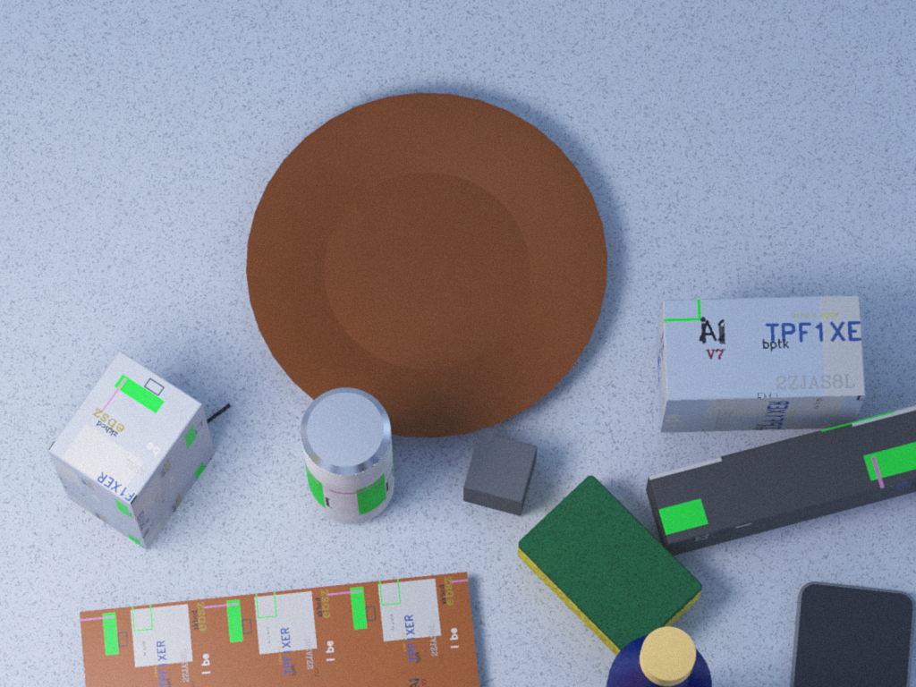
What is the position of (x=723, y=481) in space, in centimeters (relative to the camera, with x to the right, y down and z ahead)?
(16.2, 8.4, 226.0)

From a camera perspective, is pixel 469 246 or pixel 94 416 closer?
pixel 94 416

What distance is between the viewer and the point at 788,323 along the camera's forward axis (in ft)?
7.368

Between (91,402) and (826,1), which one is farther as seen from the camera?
(826,1)

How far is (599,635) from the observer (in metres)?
2.262

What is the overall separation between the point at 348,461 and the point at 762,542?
0.286 m

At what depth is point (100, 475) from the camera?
217.6cm

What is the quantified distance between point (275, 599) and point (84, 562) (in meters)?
0.122

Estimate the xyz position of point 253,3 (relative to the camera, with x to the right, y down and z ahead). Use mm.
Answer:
(-132, -219, 2387)

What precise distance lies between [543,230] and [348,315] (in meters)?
0.134

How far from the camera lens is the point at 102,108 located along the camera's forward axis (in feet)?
7.767

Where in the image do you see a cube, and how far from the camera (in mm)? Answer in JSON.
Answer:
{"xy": [500, 473], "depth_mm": 2263}

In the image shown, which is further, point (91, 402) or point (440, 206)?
point (440, 206)

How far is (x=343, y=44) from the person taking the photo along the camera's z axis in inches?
93.68

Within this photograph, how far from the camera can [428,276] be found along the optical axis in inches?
91.82

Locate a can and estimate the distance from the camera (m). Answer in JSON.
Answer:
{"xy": [348, 455], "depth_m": 2.166}

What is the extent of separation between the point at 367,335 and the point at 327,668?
21.4 centimetres

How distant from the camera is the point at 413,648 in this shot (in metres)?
2.258

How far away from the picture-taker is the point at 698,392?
2234 mm
